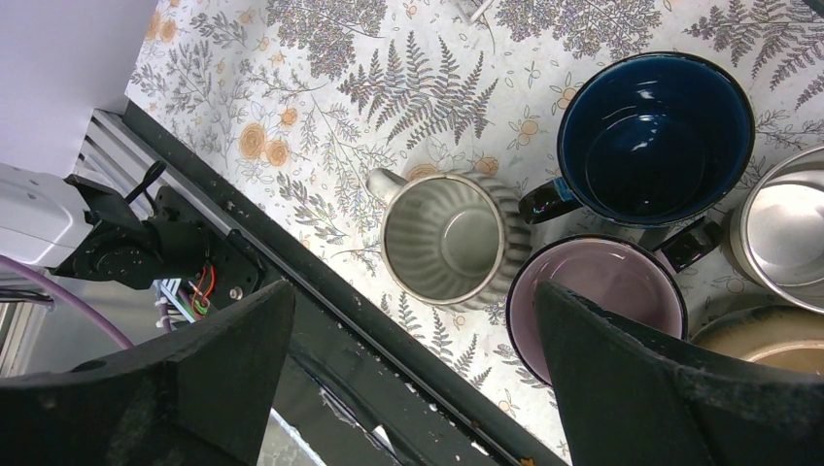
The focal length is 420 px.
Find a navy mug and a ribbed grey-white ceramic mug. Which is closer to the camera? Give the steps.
Navy mug: at (656, 133), depth: about 27.7 cm
Ribbed grey-white ceramic mug: at (456, 248), depth: about 34.3 cm
Comparison: 27.7 < 34.3
Closer to the camera: navy mug
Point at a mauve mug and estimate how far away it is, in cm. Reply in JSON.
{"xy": [616, 274], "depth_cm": 23.3}
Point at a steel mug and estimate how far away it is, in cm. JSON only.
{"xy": [776, 222], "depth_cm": 25.5}
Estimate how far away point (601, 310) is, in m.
0.111
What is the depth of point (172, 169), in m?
0.535
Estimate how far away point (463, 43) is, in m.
0.351
